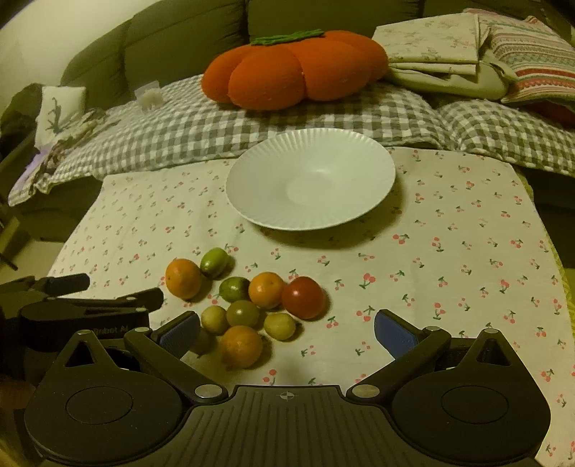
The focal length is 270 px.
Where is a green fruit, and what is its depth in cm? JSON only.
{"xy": [214, 262], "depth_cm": 27.8}
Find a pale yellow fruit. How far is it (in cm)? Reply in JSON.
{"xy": [215, 319], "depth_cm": 23.7}
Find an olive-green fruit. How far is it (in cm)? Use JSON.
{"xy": [243, 313], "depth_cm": 23.5}
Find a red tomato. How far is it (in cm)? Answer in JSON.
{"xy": [303, 296], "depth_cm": 22.9}
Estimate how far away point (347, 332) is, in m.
0.224
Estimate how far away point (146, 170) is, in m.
0.476
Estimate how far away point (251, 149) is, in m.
0.374
